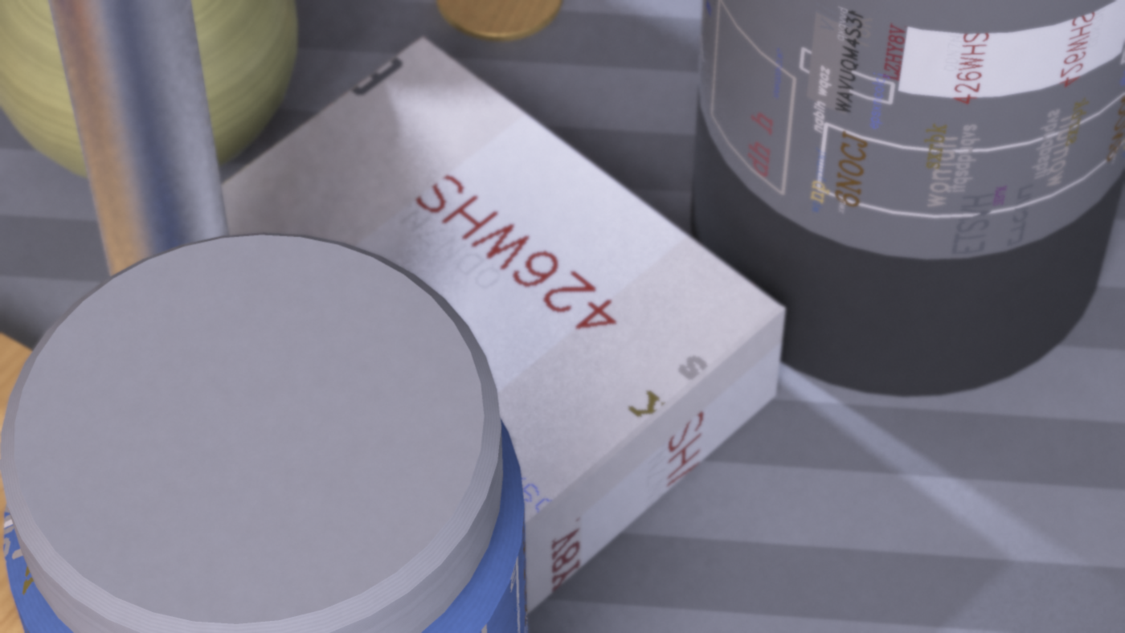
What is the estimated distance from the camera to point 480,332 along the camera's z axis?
453 mm

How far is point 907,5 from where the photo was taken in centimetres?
39.9

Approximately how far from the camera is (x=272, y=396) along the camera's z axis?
1.071ft

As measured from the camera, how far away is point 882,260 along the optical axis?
44.8 centimetres

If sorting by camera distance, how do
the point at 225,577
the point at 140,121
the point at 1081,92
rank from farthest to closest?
the point at 1081,92
the point at 140,121
the point at 225,577

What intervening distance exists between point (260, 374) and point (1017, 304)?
0.176 m

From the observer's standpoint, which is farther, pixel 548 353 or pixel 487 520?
pixel 548 353

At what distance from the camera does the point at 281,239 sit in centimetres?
34.1

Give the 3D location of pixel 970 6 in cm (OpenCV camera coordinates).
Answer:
(6.0, -4.5, 39.7)

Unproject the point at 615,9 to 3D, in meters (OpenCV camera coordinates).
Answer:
(0.010, -0.060, 0.533)

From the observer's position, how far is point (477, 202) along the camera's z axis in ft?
1.539

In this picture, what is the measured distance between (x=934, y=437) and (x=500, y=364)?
80 mm

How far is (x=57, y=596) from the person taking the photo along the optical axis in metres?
0.317

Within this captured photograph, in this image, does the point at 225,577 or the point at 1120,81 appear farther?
the point at 1120,81

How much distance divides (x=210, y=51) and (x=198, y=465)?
6.37 inches

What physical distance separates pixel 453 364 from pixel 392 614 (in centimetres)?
3.3

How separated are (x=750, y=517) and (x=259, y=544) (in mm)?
164

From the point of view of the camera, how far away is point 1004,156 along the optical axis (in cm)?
42.6

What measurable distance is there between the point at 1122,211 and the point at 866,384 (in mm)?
65

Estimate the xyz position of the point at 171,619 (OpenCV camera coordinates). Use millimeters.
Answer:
(-44, 34, 309)

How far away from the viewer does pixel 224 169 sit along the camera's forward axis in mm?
509

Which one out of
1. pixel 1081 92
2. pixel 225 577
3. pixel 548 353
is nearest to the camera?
pixel 225 577

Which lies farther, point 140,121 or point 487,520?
point 140,121
